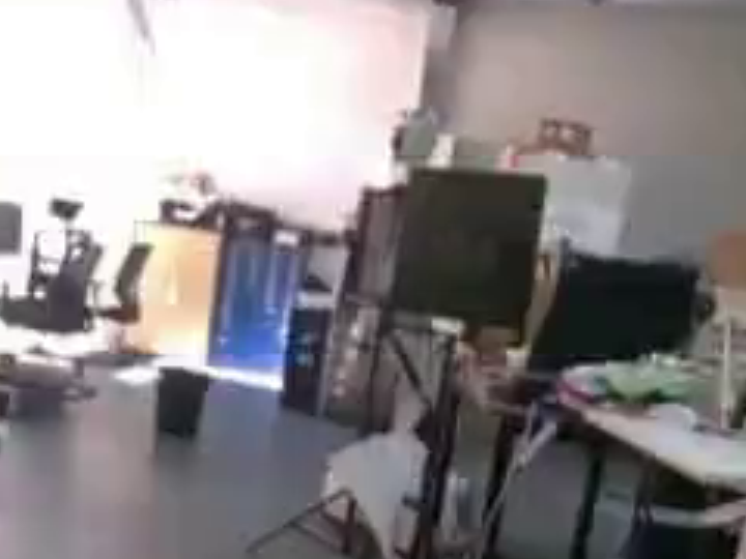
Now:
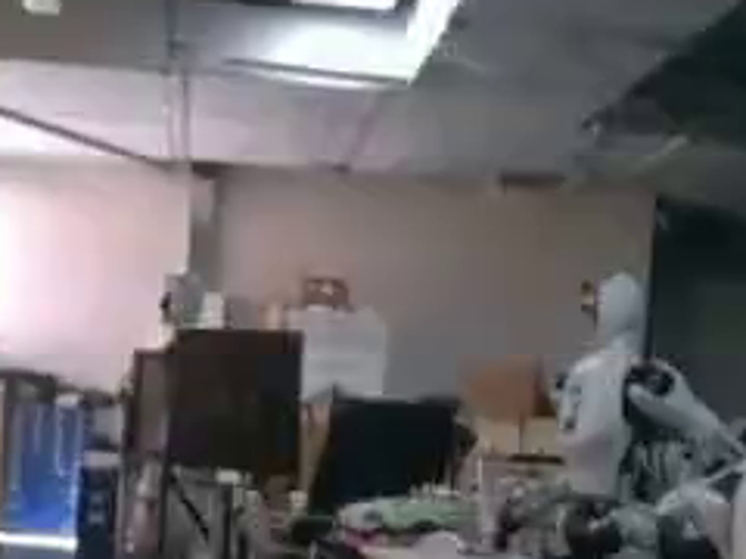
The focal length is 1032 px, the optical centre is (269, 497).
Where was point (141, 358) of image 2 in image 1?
[368, 197]
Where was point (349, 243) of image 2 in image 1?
[599, 83]
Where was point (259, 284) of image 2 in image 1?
[495, 124]
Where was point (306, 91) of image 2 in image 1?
out of view
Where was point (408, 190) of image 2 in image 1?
[674, 25]
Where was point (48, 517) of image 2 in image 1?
[257, 353]
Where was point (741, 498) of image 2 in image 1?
out of view
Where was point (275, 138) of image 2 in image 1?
out of view
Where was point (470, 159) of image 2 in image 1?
out of view
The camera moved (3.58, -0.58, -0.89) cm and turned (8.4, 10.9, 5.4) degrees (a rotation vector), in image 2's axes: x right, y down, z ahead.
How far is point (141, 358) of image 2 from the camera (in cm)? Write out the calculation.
Match in image 1: (368, 197)
Lens distortion: small
Corrected for the turn = (368, 197) rotated by (-8.4, -10.9, -5.4) degrees = (150, 357)
Parallax in x = 150 − 141 = 9 px, too small to triangulate
Depth ≈ 317.2 cm
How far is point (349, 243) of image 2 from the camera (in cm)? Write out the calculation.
Match in image 1: (599, 83)
Lens distortion: small
Corrected for the turn = (599, 83) rotated by (-8.4, -10.9, -5.4) degrees = (353, 244)
Parallax in x = 353 − 349 = 4 px, too small to triangulate
Depth ≈ 722.6 cm
